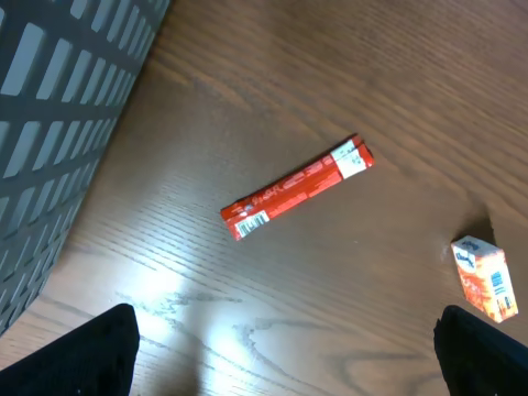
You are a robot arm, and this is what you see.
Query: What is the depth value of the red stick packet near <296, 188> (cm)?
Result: That's 35.0 centimetres.
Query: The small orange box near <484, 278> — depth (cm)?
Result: Close to 34.5 centimetres.
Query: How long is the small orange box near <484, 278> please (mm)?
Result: 88 millimetres or so.
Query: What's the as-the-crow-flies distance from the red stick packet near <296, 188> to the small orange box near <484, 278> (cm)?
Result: Somewhere around 20.3 centimetres.
